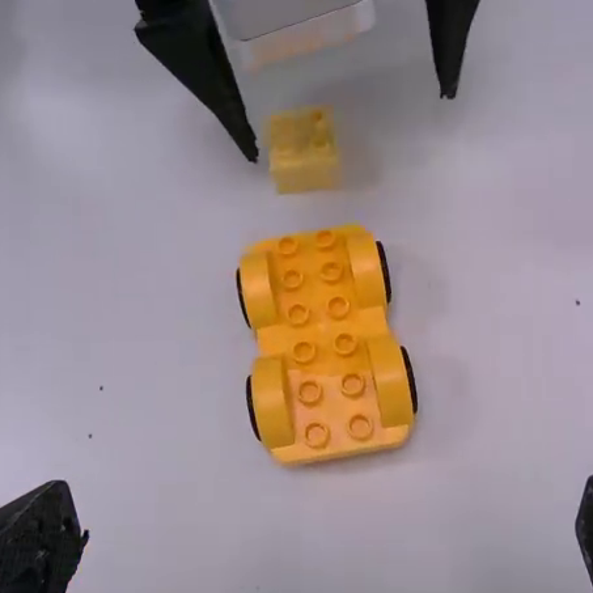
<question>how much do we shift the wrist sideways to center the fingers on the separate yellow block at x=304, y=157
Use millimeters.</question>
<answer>11 mm left</answer>
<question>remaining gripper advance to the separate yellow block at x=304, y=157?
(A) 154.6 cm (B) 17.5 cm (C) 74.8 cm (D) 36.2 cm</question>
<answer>B</answer>
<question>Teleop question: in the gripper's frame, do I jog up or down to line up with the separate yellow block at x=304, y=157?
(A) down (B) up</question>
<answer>B</answer>
